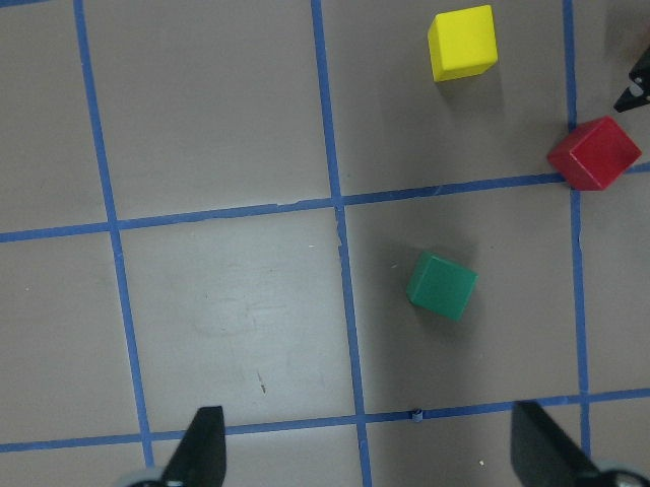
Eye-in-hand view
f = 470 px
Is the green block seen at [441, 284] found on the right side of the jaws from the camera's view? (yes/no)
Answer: Yes
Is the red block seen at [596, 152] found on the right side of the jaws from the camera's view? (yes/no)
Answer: Yes
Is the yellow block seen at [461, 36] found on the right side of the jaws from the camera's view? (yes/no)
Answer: Yes
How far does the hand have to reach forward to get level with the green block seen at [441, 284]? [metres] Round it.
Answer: Approx. 0.28 metres
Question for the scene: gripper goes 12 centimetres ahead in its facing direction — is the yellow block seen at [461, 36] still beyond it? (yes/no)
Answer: Yes
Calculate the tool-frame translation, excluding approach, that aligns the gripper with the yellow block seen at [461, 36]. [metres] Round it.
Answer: Right 0.10 metres and up 0.21 metres
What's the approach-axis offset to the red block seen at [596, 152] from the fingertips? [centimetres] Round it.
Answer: Approx. 28 centimetres
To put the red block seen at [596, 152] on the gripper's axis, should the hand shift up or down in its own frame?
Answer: Up
